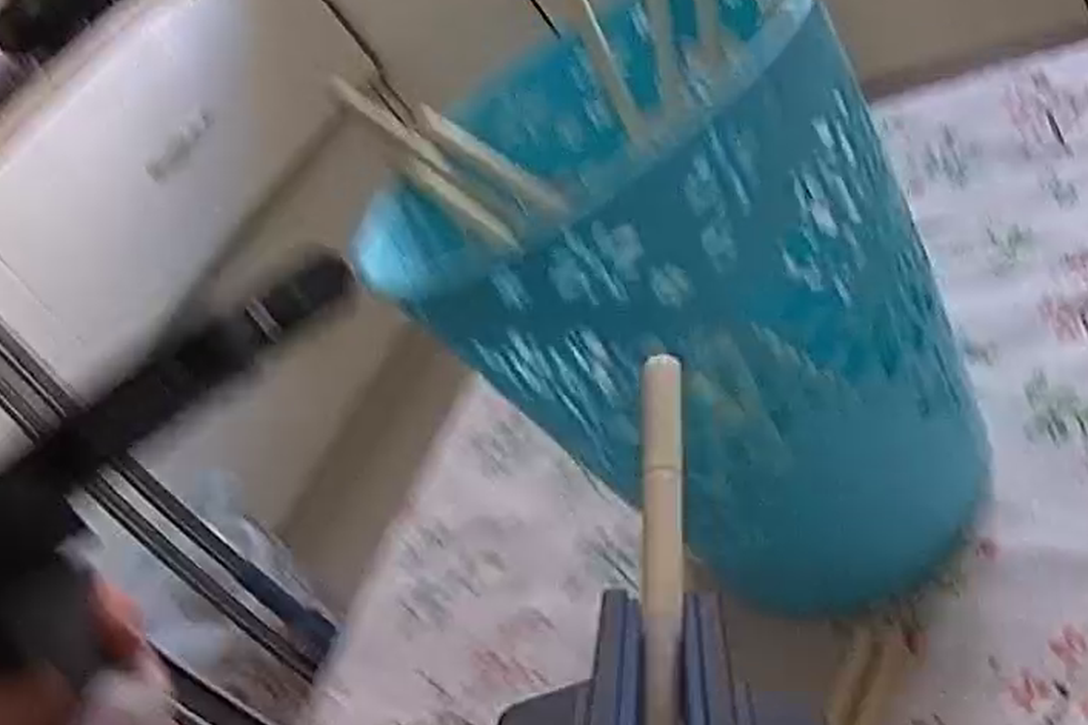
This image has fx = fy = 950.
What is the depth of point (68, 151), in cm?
103.1
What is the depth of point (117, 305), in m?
1.092
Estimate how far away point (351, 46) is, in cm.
144.2
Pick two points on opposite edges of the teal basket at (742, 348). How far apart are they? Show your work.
True span ≈ 18.2 cm
Edge pixels: (518, 60), (990, 453)
Apparent span = √((990 - 518)² + (453 - 60)²) = 614 px
